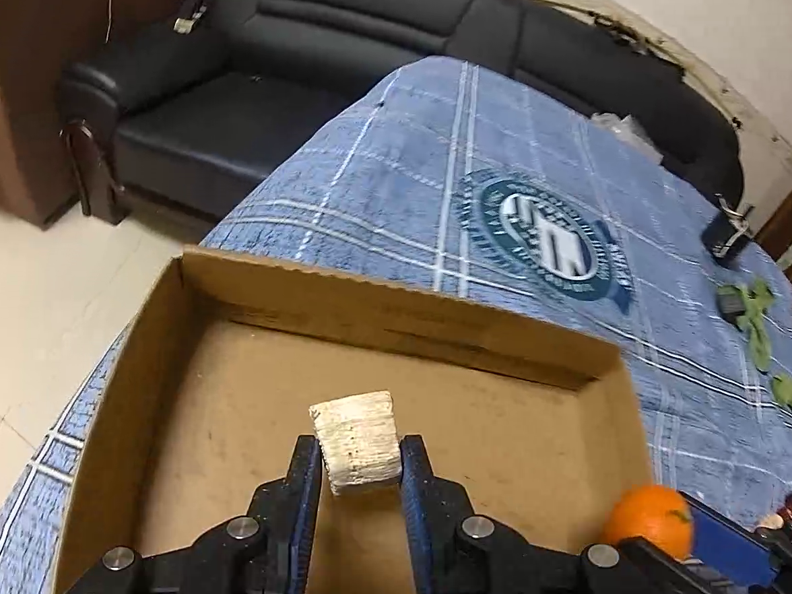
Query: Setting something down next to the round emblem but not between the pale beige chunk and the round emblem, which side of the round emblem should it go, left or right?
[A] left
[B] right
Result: [B]
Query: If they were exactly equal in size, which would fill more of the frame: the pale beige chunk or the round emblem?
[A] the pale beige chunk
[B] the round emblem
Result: [A]
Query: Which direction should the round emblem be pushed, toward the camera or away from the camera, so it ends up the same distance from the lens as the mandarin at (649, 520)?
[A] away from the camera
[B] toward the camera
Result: [B]
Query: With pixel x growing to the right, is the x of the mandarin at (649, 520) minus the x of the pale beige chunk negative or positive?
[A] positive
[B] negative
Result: [A]
